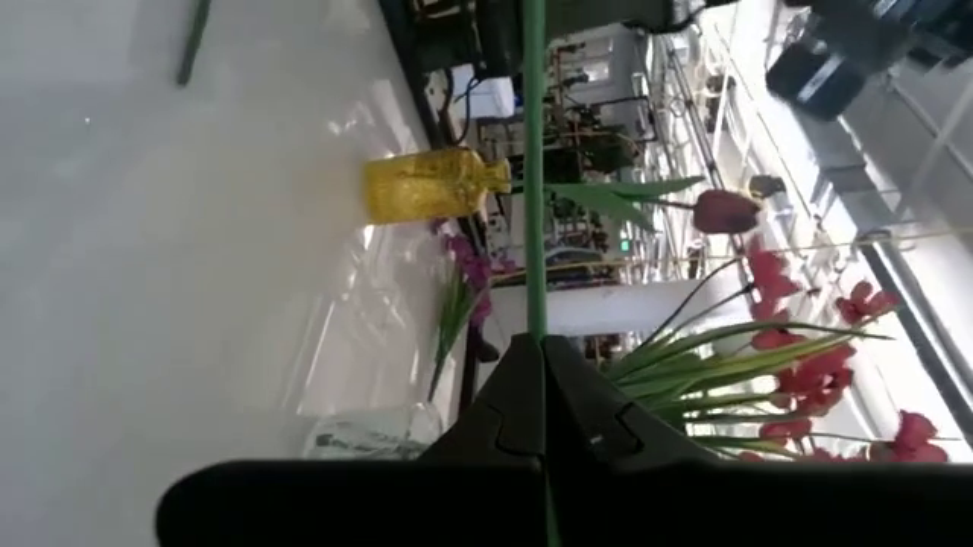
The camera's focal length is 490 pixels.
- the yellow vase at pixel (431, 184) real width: 6 centimetres
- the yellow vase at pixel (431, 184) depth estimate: 45 centimetres
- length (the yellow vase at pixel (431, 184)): 14 centimetres
